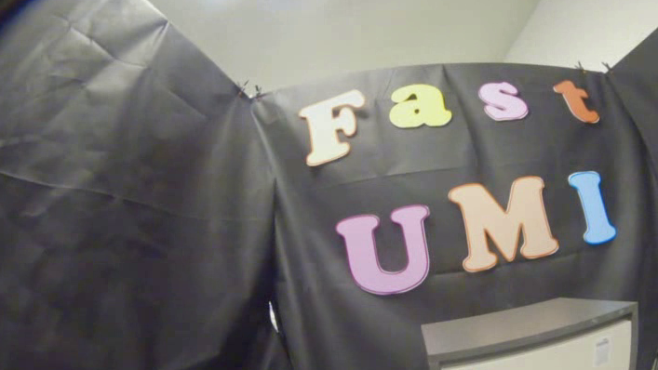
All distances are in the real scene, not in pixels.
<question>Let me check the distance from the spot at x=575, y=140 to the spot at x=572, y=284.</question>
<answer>It comes to 60 centimetres.</answer>
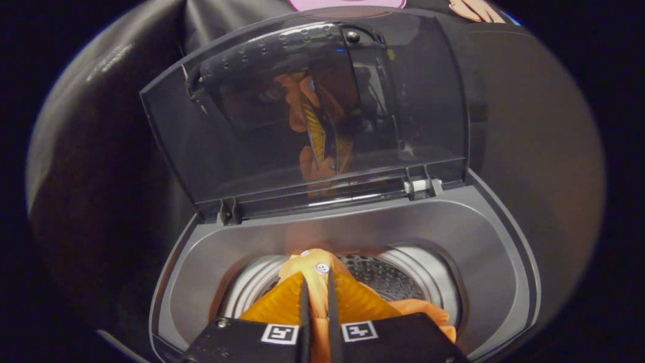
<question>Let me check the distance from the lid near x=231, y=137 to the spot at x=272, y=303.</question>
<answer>It comes to 19 centimetres.</answer>
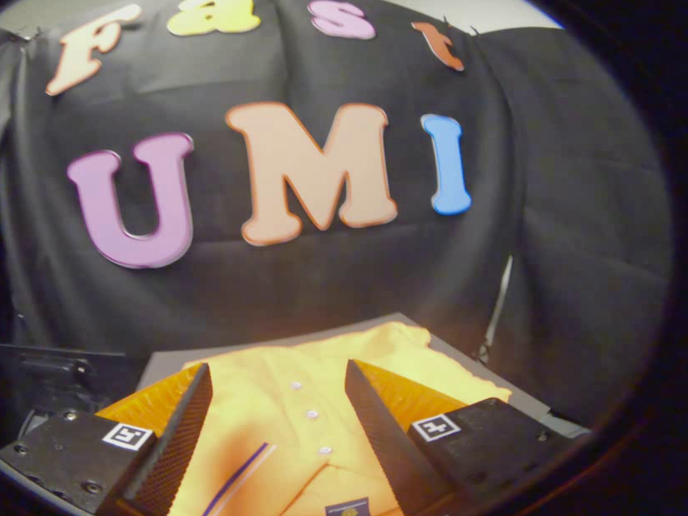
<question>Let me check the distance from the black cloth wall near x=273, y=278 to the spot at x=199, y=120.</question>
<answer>It comes to 39 centimetres.</answer>
